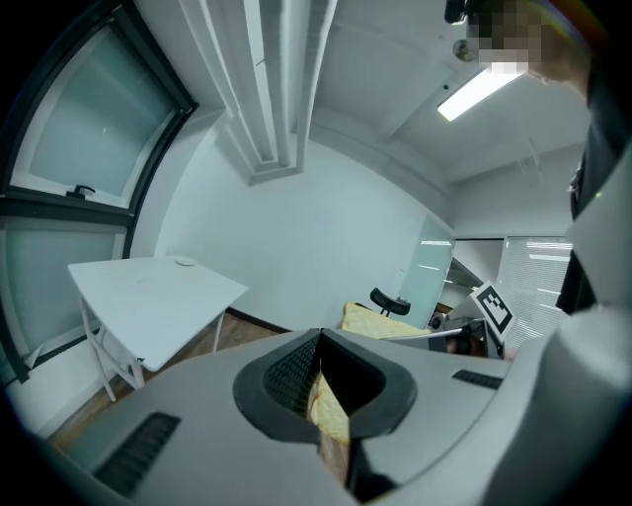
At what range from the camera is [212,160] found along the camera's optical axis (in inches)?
33.96

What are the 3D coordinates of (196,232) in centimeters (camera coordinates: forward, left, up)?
(101.6, 99.4, 16.9)

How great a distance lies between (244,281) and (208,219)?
81.7 cm

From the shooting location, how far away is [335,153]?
69.22 inches

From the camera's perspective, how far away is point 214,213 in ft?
3.91

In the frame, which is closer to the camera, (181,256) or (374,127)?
(181,256)

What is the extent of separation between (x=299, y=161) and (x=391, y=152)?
1.56m

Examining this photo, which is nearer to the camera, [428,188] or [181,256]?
[181,256]

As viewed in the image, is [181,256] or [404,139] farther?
[404,139]

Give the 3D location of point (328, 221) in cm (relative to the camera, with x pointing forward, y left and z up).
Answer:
(176.5, -12.8, 37.9)

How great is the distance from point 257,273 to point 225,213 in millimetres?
749

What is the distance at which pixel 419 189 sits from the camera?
2.03 meters

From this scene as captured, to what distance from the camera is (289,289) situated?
174.5 centimetres

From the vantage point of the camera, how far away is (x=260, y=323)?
1.76 meters

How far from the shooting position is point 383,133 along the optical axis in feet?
5.95

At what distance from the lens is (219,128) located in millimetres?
710

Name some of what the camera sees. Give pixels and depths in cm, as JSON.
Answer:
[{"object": "plate", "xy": [185, 261], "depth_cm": 81.9}]

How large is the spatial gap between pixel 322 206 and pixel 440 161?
2378 mm
